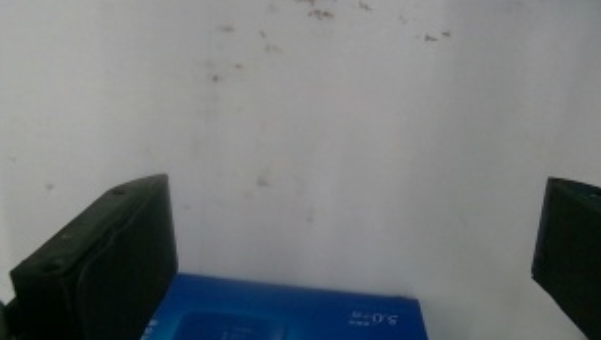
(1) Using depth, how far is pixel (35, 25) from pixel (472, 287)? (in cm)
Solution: 34.8
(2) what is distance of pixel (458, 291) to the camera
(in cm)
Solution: 32.4
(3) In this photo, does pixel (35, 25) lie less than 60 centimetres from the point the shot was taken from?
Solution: yes
